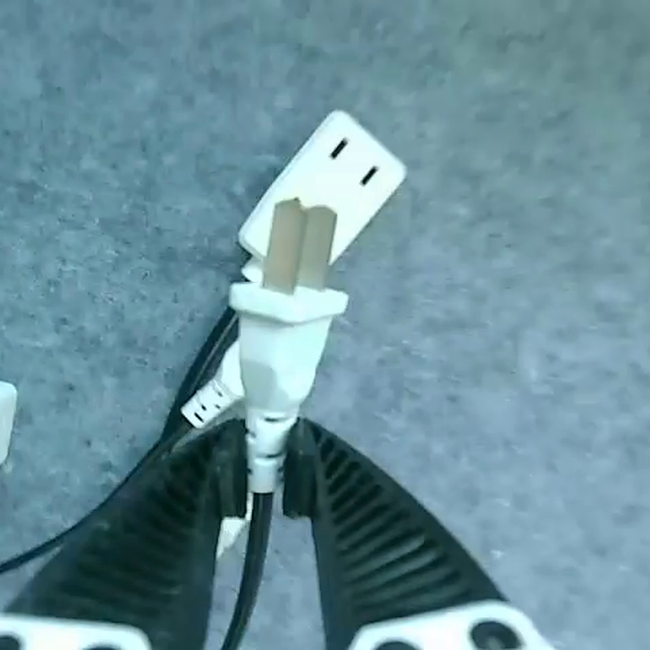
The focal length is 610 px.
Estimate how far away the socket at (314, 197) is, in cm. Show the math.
Real size ~ 2.8 cm
Edge pixels: (283, 171), (359, 233)
Size in the image = sqrt((359 - 283)**2 + (233 - 171)**2) = 98 px
Depth = focal length * real size / size in the image = 610 * 2.8 / 98 = 17.4 cm
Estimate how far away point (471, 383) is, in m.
0.203
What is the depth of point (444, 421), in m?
0.205
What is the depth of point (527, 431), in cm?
20.5
